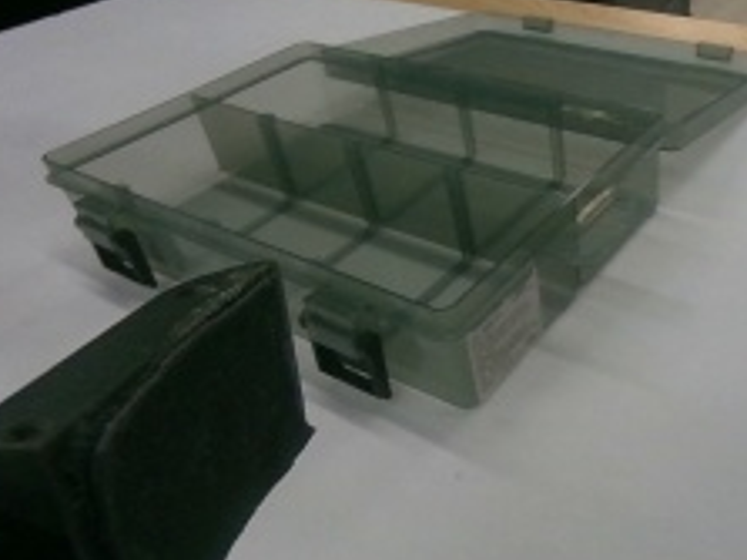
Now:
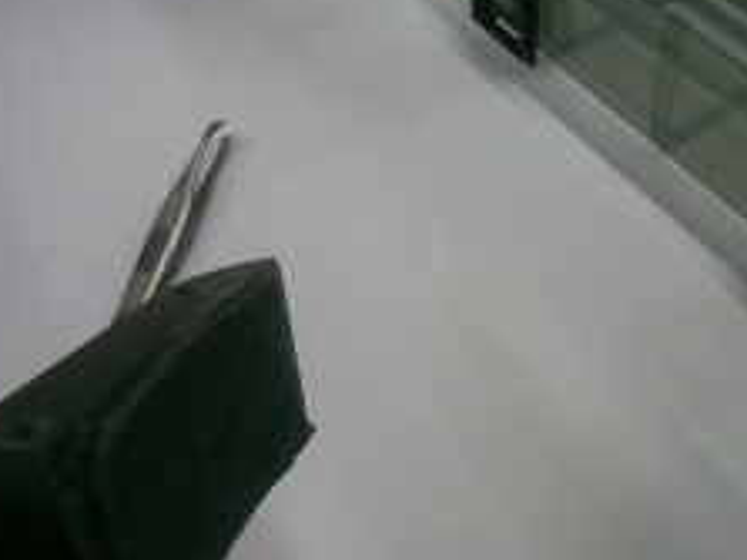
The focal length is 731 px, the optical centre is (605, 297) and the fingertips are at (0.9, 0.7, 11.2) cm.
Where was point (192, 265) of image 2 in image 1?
out of view
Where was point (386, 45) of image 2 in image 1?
[34, 305]
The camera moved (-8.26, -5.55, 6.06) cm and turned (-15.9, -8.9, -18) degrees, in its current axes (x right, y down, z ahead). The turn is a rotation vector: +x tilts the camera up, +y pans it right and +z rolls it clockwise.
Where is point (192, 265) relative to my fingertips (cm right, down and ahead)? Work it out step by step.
Same point in image 1: out of view, so can't triangulate
Estimated depth ≈ 16.8 cm
Right of the camera = (x - centre x) × depth / focal length = (192 - 605) × 16.8 / 731 = -9.5 cm
Down from the camera = (y - centre y) × depth / focal length = (265 - 297) × 16.8 / 731 = -0.7 cm
From the fingertips = (right, down, depth) - fingertips = (-9.5, -0.7, 16.8) - (0.9, 0.7, 11.2) = (-10.4, -1.4, 5.6) cm
Between the fingers? no
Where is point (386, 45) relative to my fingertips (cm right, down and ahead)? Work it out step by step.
Same point in image 1: (34, 305)
Lens distortion: small
With the camera's turn undone = (34, 305) rotated by (15.9, 8.9, 18) degrees = (222, -47)
Shift in x = 222 - 386 = -164 px
Pixels from centre = 222 - 605 = -383 px
Depth = (focal length × move right - pixels from centre × move ahead) / shift = (731 × (-8.26) - (-383) × 6.06) / (-164) = (-6038.06 - (-2320.98)) / (-164) = -3717.08 / (-164) = 22.7 cm
Right of the camera = (x - centre x) × depth / focal length = (386 - 605) × 22.7 / 731 = -6.8 cm
Down from the camera = (y - centre y) × depth / focal length = (45 - 297) × 22.7 / 731 = -7.8 cm
From the fingertips = (right, down, depth) - fingertips = (-6.8, -7.8, 22.7) - (0.9, 0.7, 11.2) = (-7.7, -8.5, 11.5) cm
Between the fingers? no
